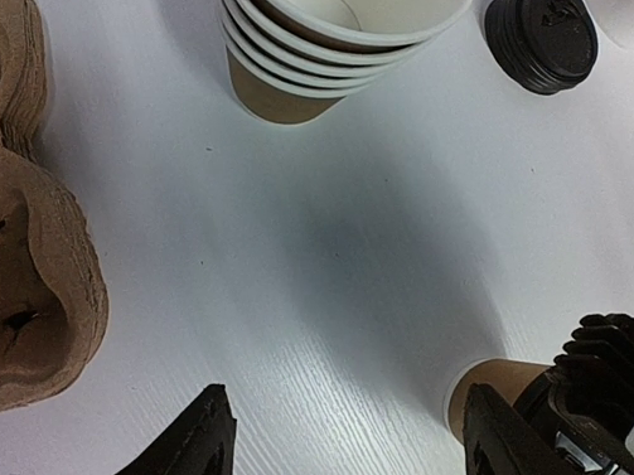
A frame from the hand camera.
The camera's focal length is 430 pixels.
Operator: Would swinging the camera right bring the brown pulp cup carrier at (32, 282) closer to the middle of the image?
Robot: no
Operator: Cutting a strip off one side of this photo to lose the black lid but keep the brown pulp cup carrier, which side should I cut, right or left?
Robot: right
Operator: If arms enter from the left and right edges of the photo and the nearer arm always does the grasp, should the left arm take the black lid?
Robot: no
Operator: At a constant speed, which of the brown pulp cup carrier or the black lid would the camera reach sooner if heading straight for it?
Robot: the brown pulp cup carrier
